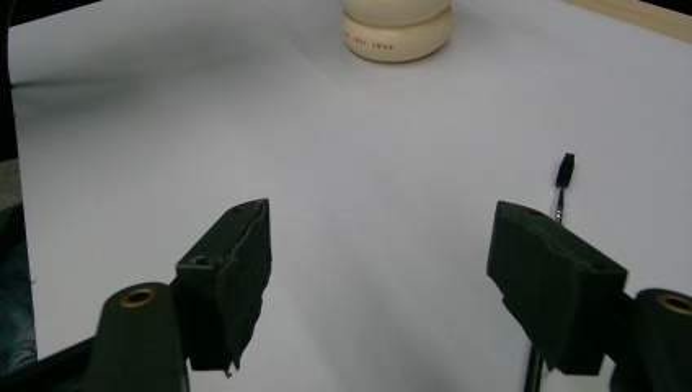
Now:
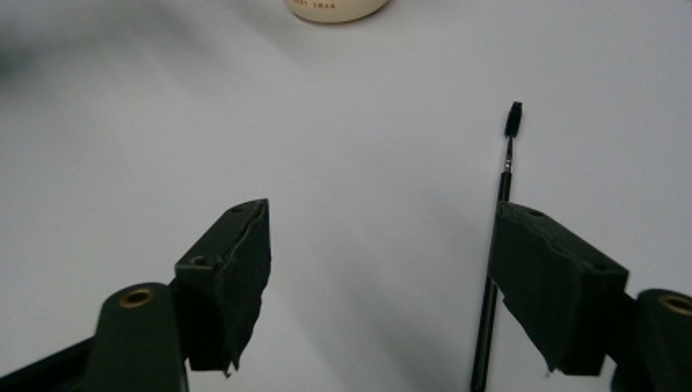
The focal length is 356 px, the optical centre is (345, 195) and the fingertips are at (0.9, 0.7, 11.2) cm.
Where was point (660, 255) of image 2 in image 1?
out of view
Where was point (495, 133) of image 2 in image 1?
[545, 182]
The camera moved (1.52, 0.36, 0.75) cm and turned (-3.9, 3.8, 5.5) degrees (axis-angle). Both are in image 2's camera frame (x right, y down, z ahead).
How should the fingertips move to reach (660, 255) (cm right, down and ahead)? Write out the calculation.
Same point in image 1: out of view, so can't triangulate
Depth ≈ 16.2 cm
Right of the camera ≈ 14.5 cm
Down from the camera ≈ 2.8 cm
From the fingertips = (right, down, depth) − fingertips = (14.5, 2.8, 16.2) − (0.9, 0.7, 11.2) = (13.6, 2.1, 5.0) cm
Would closing now pinch that exact spot? no
